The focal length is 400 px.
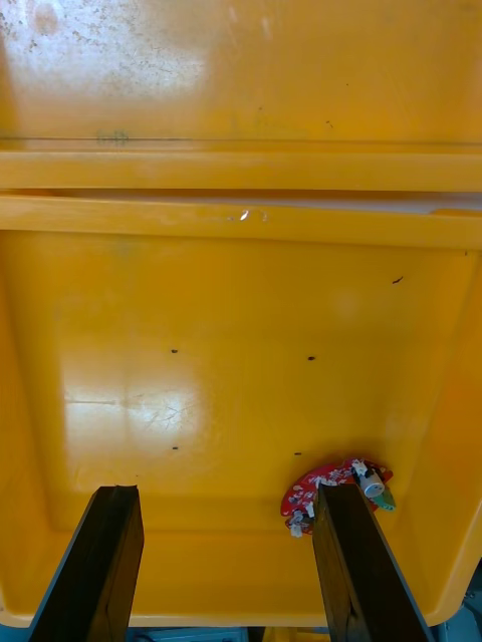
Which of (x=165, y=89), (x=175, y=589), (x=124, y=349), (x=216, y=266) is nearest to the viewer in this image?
(x=165, y=89)

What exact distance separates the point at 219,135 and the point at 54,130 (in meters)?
0.091

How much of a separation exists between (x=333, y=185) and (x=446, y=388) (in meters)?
0.193

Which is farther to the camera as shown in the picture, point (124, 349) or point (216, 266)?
point (124, 349)

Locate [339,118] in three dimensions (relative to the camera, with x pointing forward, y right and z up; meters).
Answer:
(0.216, 0.060, 0.106)

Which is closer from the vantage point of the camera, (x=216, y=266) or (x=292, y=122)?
(x=292, y=122)

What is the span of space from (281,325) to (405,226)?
0.362ft

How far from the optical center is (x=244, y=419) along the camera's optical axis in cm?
29.4

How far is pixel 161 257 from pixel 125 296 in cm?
3.6

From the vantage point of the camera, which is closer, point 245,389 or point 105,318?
point 105,318

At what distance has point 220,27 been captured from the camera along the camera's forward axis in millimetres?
198

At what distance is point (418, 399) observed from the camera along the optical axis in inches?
11.42

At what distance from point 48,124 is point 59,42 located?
0.040 meters

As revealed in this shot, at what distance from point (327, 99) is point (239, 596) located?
347 millimetres

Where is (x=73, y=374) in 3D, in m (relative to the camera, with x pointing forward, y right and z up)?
(0.277, -0.111, -0.045)

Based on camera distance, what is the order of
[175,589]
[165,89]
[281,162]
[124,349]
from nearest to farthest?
[281,162]
[165,89]
[124,349]
[175,589]

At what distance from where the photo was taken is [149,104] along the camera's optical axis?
0.211 meters

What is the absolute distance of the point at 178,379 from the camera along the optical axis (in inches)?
10.99

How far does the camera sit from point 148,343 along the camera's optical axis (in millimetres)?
267

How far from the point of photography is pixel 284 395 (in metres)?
0.286

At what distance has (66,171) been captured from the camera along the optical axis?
16.2cm

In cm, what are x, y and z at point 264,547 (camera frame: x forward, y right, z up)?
(33.2, 2.8, -20.0)

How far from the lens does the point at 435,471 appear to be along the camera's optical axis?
292mm
